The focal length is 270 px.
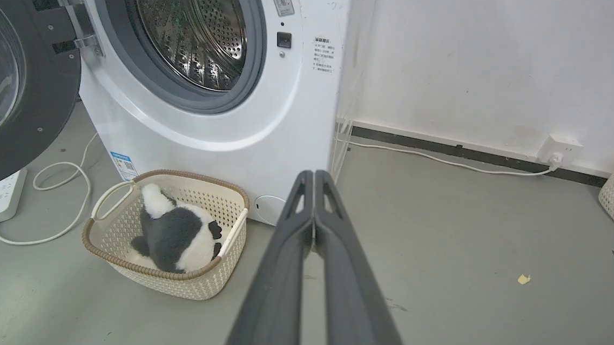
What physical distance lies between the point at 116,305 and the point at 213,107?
18.04 inches

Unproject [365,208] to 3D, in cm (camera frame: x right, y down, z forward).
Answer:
(17.2, 10.4, 78.5)

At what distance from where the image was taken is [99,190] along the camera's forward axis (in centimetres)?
78.2

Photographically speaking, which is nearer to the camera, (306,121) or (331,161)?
(306,121)

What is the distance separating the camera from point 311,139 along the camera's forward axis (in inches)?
18.47

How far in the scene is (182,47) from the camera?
1.748 ft

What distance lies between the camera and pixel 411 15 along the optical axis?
740 mm

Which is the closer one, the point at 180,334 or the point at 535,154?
the point at 180,334

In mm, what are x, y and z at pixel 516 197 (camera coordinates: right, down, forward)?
(668, 81, 833)

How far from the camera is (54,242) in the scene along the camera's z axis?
2.129 ft

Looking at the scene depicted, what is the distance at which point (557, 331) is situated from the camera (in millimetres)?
540

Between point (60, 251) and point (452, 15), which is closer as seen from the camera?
point (60, 251)

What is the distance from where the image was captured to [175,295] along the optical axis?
21.17 inches

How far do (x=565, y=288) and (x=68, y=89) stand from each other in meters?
1.171

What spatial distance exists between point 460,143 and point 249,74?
0.810 m

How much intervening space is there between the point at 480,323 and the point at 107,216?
0.818m

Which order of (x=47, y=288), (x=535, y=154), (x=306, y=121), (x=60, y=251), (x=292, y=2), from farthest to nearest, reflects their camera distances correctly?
(x=535, y=154)
(x=60, y=251)
(x=47, y=288)
(x=306, y=121)
(x=292, y=2)

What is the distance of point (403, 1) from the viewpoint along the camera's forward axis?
726 mm

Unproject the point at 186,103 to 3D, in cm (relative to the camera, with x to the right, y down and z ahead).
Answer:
(-24.9, -14.1, 53.7)

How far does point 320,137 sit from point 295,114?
0.191 feet

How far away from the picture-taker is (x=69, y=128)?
1.028m

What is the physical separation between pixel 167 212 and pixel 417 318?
0.582 meters

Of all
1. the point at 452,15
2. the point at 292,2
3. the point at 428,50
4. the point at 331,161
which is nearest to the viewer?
the point at 292,2
